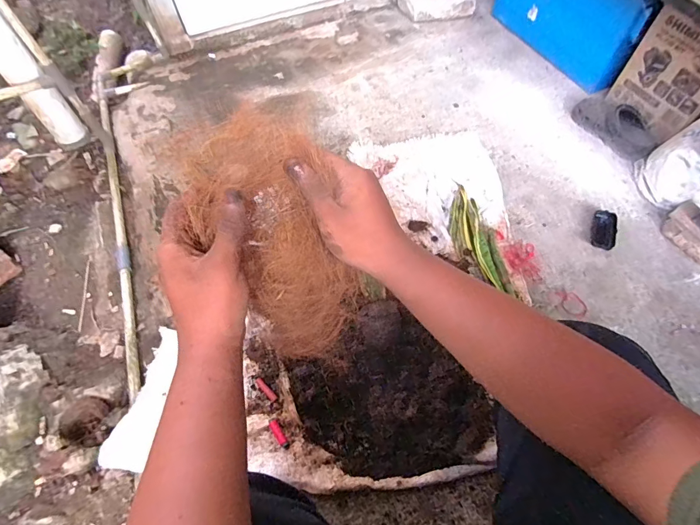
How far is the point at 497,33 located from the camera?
135.7 cm

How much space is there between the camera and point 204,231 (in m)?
0.324

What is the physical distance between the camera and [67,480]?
66.7cm

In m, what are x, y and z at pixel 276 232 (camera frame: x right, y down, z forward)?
(-0.066, -0.027, 0.350)

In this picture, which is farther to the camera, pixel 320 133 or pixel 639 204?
pixel 320 133

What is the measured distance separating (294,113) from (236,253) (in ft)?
3.271

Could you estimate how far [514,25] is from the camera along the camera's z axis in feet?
4.345

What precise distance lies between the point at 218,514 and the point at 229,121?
1.112 m

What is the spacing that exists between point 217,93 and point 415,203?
746 millimetres

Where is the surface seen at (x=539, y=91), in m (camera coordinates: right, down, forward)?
(0.586, -0.529, 1.191)

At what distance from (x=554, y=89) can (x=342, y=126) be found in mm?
673

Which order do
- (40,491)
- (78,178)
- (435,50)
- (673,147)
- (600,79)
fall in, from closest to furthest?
(40,491), (673,147), (78,178), (600,79), (435,50)

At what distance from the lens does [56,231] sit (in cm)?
98.3

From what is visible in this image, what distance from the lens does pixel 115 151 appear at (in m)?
1.107

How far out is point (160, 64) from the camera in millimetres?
1299

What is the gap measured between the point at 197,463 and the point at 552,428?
0.954ft

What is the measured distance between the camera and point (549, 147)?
3.551 feet

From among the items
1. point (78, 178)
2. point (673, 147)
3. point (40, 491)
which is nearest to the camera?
point (40, 491)

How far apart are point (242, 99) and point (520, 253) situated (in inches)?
37.07

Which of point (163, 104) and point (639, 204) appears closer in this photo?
point (639, 204)

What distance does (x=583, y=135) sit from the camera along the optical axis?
1.081m

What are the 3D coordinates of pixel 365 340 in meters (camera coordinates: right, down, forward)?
(0.031, 0.154, 0.759)
